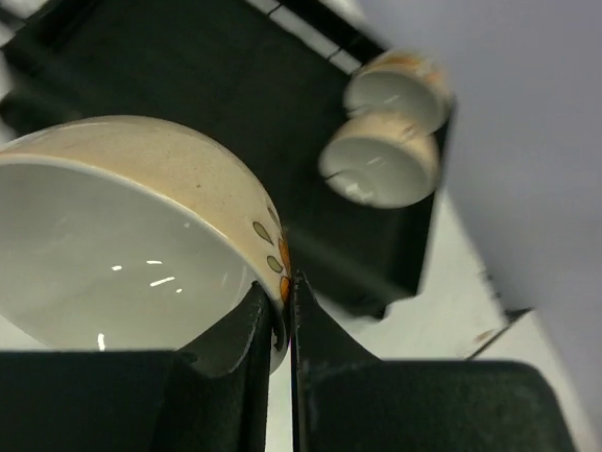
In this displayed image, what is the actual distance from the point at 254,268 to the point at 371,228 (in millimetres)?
398

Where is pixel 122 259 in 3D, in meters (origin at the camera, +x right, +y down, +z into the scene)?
(-0.077, 0.015, 0.176)

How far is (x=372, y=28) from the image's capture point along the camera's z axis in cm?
68.5

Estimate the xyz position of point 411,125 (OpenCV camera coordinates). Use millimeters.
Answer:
(107, -97, 396)

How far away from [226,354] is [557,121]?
1.884 ft

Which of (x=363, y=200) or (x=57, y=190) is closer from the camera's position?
(x=57, y=190)

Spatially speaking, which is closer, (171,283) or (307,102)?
(171,283)

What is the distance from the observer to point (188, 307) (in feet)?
0.590

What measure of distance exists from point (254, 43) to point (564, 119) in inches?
15.58

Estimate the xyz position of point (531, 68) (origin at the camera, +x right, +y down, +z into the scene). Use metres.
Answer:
(0.294, -0.201, 0.515)

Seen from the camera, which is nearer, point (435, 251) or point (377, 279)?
point (377, 279)

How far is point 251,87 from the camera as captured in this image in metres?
0.471

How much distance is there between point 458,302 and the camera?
573 mm

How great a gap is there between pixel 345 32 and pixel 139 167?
44.9cm

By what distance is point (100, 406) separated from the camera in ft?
0.108

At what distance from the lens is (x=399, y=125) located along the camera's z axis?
1.274 ft

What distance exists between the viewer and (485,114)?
581 mm

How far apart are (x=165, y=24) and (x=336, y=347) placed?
0.457m

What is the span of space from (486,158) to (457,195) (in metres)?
0.080

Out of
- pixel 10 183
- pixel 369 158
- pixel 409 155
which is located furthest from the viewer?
pixel 369 158

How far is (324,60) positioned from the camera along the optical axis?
1.754ft

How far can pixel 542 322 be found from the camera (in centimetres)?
61.4

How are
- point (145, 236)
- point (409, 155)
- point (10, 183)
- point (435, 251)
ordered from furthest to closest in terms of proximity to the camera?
1. point (435, 251)
2. point (409, 155)
3. point (145, 236)
4. point (10, 183)
